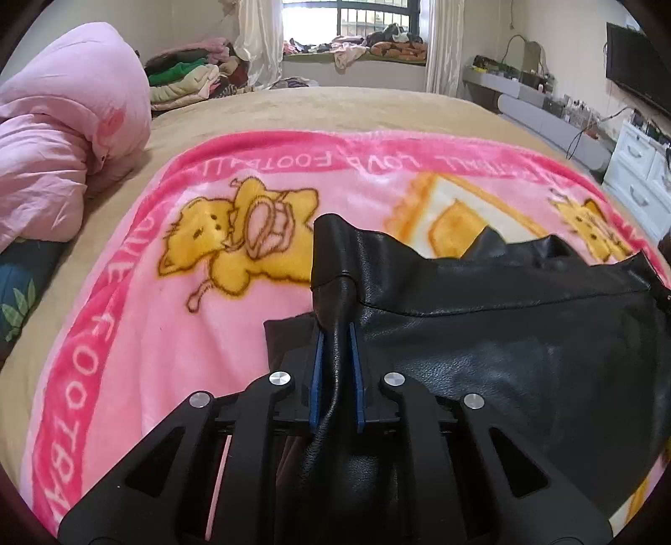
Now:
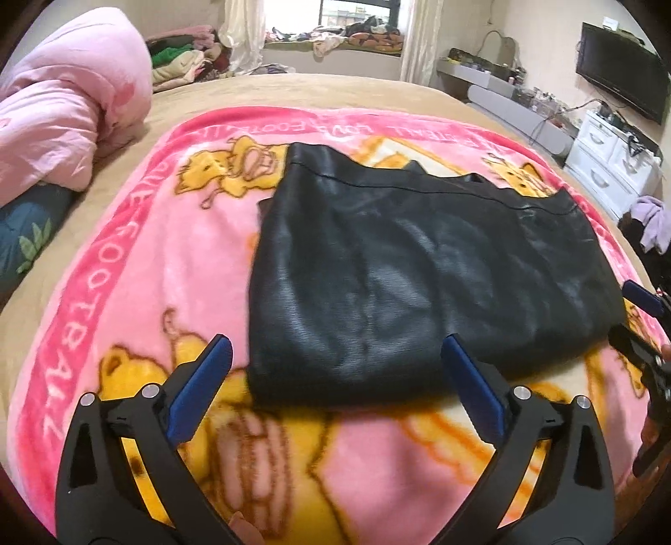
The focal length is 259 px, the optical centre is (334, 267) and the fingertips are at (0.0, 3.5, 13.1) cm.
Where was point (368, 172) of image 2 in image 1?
[441, 280]
